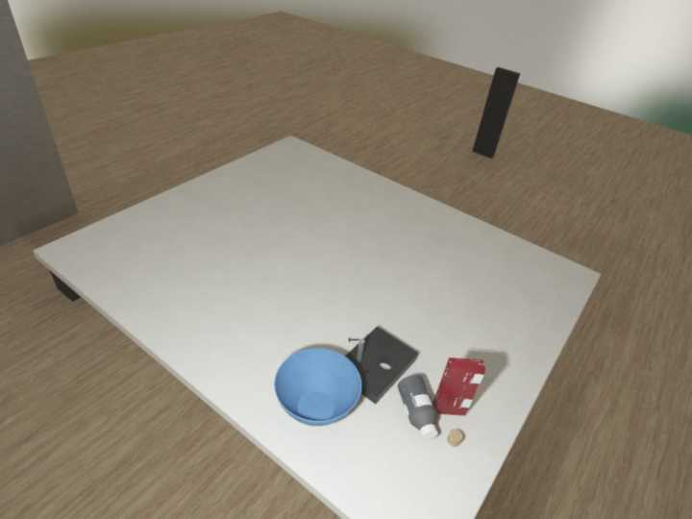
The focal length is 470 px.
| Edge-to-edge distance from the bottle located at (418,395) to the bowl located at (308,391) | 10cm |
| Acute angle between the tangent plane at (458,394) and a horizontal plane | 90 deg |
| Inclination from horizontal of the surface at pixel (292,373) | 63 deg |
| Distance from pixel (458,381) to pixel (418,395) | 9cm |
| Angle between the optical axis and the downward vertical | 50 deg |
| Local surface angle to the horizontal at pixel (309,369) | 60 deg |
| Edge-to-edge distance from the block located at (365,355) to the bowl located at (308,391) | 3cm |
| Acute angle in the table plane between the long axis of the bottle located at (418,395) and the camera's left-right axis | 77 deg |
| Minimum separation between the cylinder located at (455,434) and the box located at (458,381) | 4cm |
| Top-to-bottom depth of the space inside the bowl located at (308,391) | 8cm |
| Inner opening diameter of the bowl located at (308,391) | 16cm |
